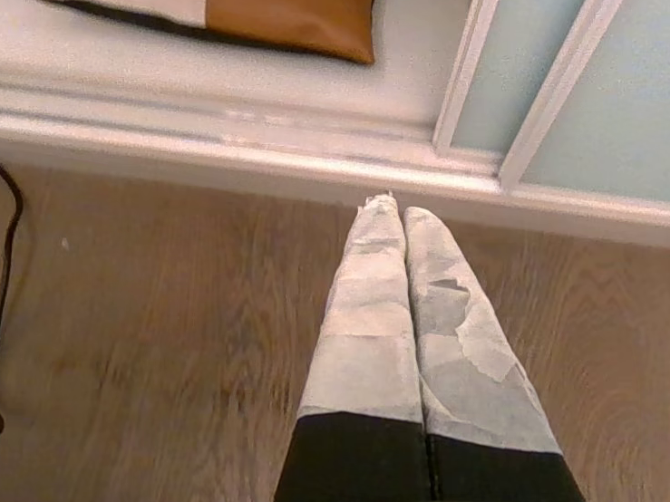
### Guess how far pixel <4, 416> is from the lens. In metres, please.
0.684 m

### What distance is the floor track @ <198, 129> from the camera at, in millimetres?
763 mm

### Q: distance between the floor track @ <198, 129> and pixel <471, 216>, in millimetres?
384 mm

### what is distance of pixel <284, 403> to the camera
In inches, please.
27.4 in

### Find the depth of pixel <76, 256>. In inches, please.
30.1 in

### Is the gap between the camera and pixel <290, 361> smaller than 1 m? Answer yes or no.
Yes

